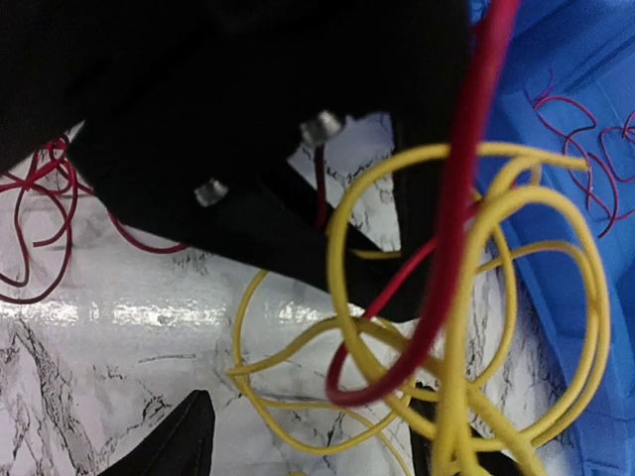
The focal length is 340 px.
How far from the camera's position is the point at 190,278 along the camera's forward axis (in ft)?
0.40

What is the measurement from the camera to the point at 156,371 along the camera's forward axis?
4.41 inches

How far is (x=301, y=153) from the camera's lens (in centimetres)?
13.7

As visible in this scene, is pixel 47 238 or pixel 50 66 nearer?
pixel 50 66

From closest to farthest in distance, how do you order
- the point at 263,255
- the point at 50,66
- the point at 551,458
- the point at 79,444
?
the point at 50,66 → the point at 263,255 → the point at 79,444 → the point at 551,458

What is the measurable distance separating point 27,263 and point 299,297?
0.12 m

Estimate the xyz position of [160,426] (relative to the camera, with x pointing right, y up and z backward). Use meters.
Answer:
(-0.037, -0.047, -0.070)

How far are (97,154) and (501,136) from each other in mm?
118

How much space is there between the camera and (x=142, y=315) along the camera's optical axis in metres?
0.12

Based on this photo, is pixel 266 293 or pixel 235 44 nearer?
pixel 235 44

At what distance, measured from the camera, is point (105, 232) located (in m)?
0.12

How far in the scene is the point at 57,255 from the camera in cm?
11.3

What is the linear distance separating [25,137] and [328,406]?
12.5cm

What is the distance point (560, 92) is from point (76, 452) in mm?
328

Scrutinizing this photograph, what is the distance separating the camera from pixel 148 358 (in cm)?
11.2

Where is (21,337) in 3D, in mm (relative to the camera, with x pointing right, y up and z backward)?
(-119, -42, -102)

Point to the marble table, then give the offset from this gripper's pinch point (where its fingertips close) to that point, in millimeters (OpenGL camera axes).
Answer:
(130, 312), offset (-68, 23, -21)

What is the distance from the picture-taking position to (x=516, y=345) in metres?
0.14
